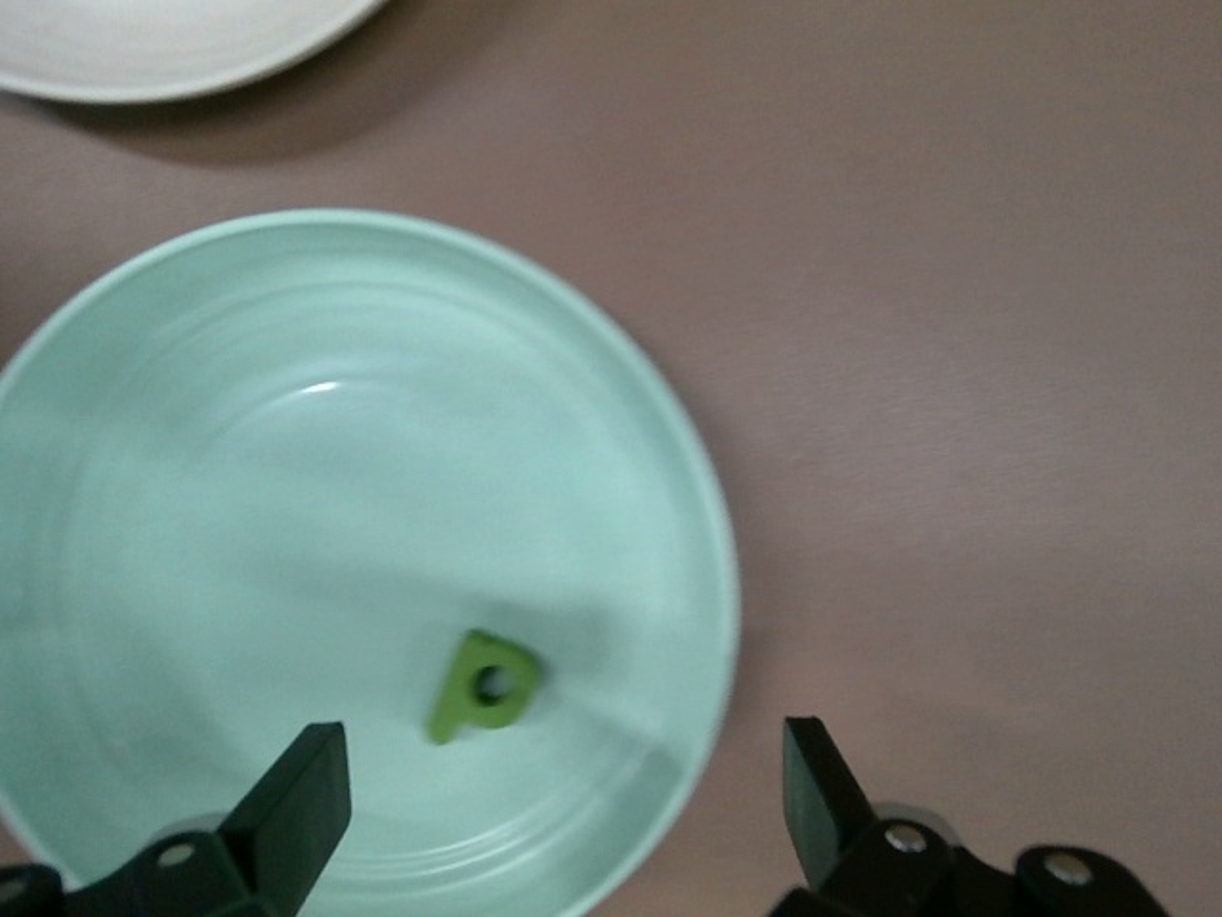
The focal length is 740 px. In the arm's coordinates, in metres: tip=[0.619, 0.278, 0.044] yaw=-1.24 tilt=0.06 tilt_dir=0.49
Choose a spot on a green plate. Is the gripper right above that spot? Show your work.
Green plate: at (319, 447)
Spot straight below the gripper: (576, 666)
Gap right in the picture ≈ -0.069 m
Gap up in the picture ≈ 0.063 m
Picture right, in the arm's axes = (cos(yaw), sin(yaw)) = (cos(-1.24), sin(-1.24)) = (0.325, -0.946)
Picture up, in the arm's axes = (-sin(yaw), cos(yaw)) = (0.946, 0.325)
Move = gap right × picture right + gap up × picture up = -0.069 × (0.325, -0.946) + 0.063 × (0.946, 0.325) = (0.037, 0.086) m
Target = tip + move = (0.619, 0.278) + (0.037, 0.086) = (0.656, 0.364) m
Length of the move = √(0.037² + 0.086²) = 0.094 m
Lined up (within 0.02 m)? 0.094 ≥ 0.02, so no
